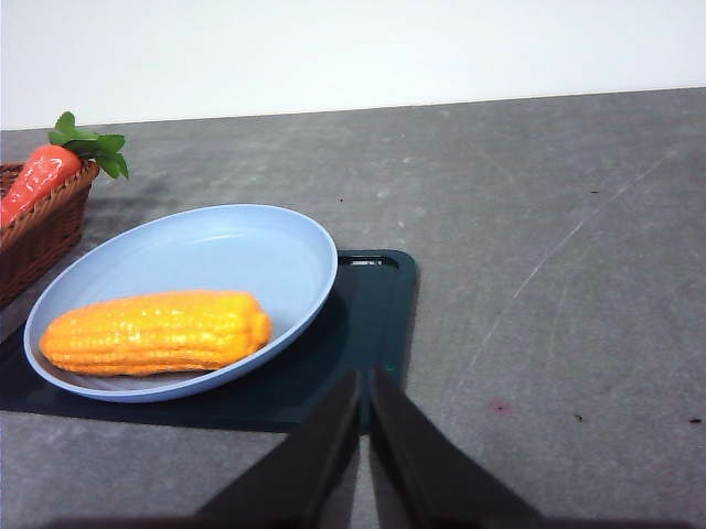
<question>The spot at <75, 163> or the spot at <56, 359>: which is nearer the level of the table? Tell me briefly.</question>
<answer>The spot at <56, 359> is lower.</answer>
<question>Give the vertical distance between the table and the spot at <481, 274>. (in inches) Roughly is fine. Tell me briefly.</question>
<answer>It's 0 inches up.</answer>
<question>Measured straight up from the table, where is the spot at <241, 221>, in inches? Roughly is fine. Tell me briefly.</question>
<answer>Its height is 1 inch.</answer>
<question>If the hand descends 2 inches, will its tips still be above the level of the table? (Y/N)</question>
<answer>Y</answer>
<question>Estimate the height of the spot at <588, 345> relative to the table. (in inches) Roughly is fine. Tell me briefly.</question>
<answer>Its height is 0 inches.</answer>
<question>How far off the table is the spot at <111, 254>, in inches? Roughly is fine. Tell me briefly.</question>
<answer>It's 1 inch up.</answer>
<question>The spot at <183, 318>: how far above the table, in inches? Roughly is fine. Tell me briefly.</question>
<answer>It's 2 inches up.</answer>
